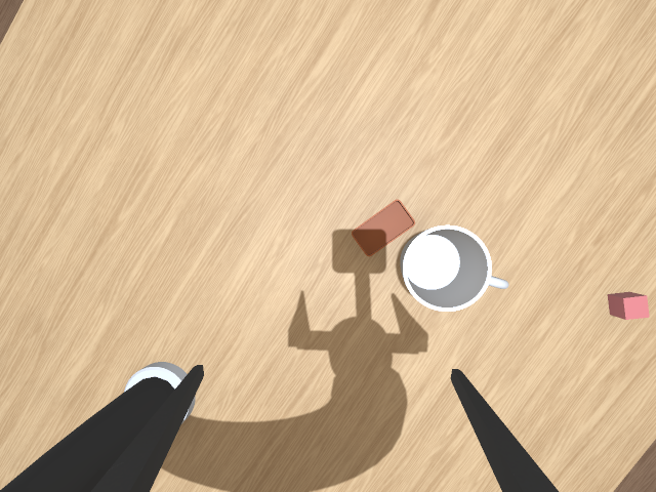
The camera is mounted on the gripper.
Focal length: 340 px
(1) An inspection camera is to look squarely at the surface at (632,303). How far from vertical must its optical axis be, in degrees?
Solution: 0°.
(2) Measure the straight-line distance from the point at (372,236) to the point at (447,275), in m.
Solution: 0.101 meters.
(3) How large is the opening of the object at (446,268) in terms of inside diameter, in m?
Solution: 0.078 meters.
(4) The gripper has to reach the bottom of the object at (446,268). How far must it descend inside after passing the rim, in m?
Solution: 0.072 meters.
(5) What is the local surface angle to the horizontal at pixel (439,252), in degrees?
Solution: 0°.
